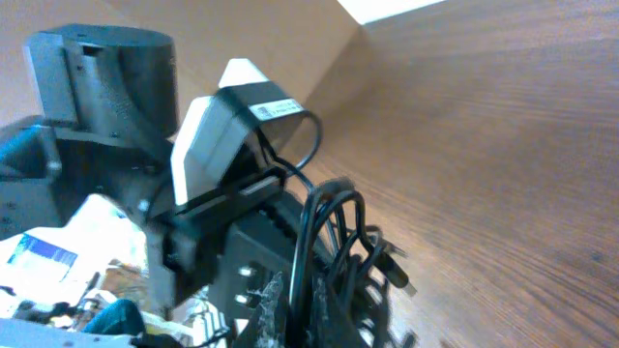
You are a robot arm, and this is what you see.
What distance is the spot at [338, 138] from the camera at?
644 millimetres
what is distance of the spot at [167, 132] to the camera
201 millimetres
Is the spot at [456, 88] further back in the scene than the spot at [96, 137]?
yes
